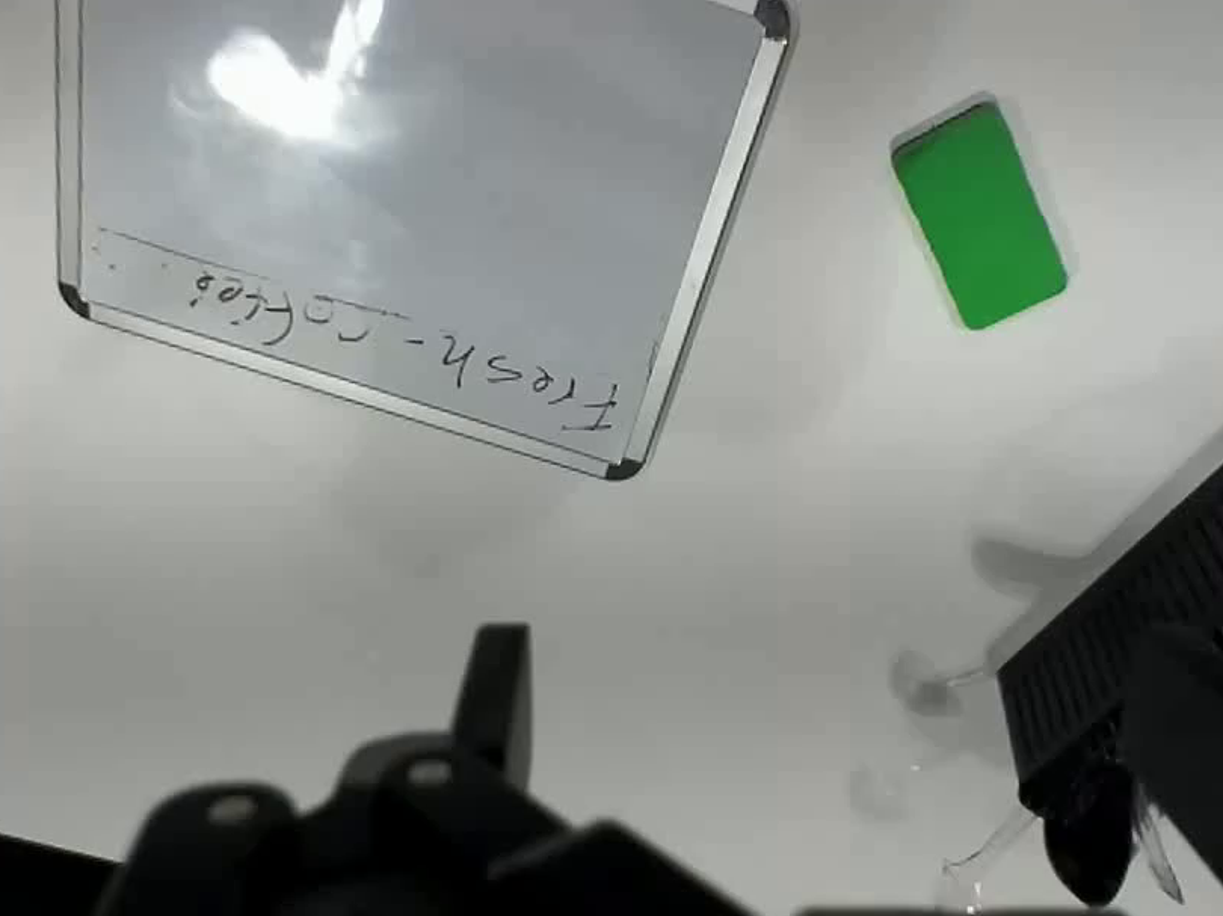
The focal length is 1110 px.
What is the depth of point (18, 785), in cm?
89.1
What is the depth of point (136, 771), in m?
0.87
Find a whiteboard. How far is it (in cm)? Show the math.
Position in the image: (397, 189)
Edges: (59, 238), (720, 238)
Span in pixels = 720 - 59 = 661 px
Actual span: about 37.5 cm
Distance = focal length * actual span / span in pixels = 1110 * 37.5 / 661 = 63.0 cm
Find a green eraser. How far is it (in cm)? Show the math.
Position in the image: (961, 169)
Edges: (940, 125), (1024, 308)
Span in pixels = sqrt((1024 - 940)^2 + (308 - 125)^2) = 201 px
Actual span: about 10.5 cm
Distance = focal length * actual span / span in pixels = 1110 * 10.5 / 201 = 58.0 cm
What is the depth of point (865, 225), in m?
0.58
